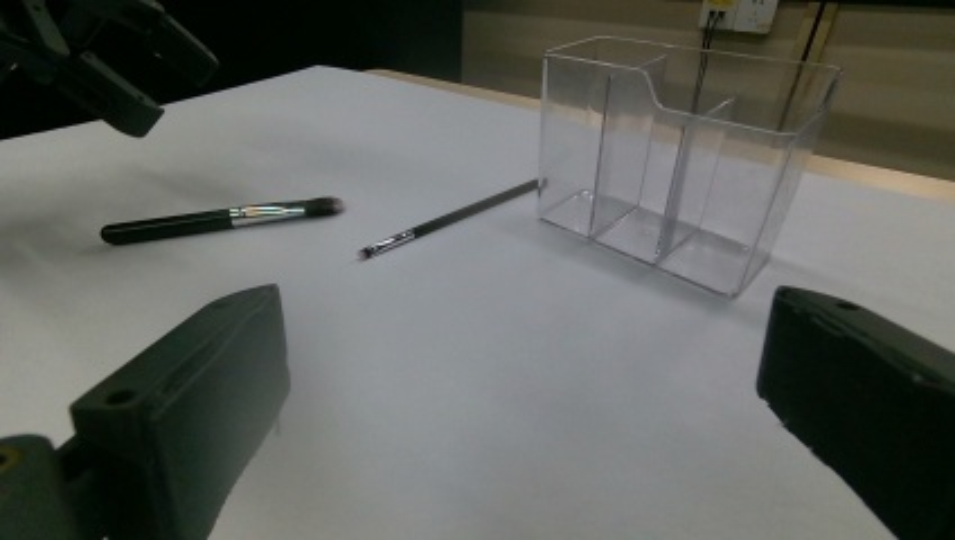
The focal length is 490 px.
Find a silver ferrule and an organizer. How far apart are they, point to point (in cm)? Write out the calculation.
Silver ferrule: pixel (257, 214), depth ≈ 31.5 cm
Organizer: pixel (681, 127), depth ≈ 21.9 cm
Difference across the image ≈ 23.5 cm
Depth difference = 31.5 - 21.9 = 9.6 cm
Total distance = √(difference across the image² + depth difference²) = √(23.5² + 9.6²) = 25.4 cm
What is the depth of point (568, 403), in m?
0.194
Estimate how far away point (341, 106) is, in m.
0.514
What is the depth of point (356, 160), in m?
0.400
